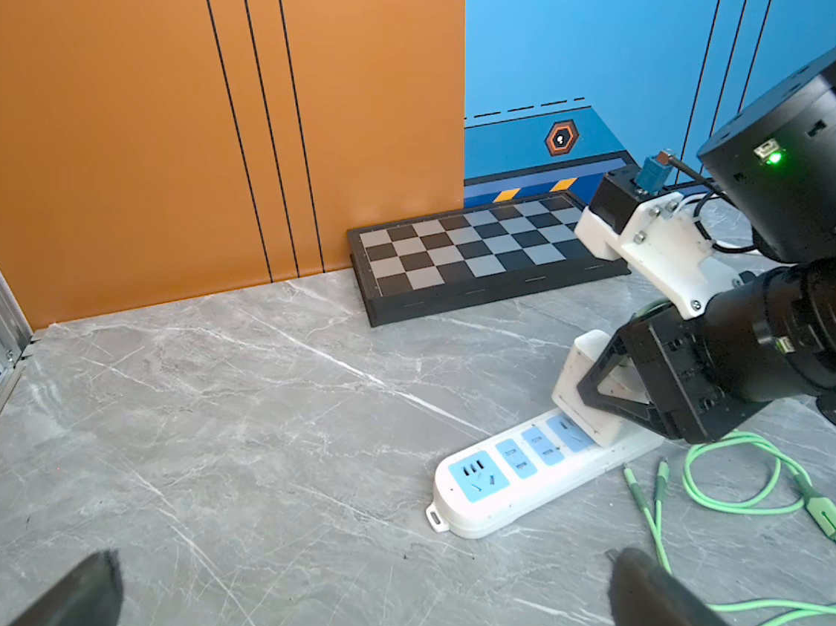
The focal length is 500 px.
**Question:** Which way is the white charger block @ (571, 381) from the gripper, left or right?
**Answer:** Right

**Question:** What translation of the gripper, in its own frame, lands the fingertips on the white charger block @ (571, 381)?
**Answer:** 5.9 inches to the right, then 5.2 inches down, then 9.5 inches forward

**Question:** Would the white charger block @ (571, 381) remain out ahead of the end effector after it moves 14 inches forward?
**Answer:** No

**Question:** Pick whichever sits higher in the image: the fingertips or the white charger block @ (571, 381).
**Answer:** The white charger block @ (571, 381)

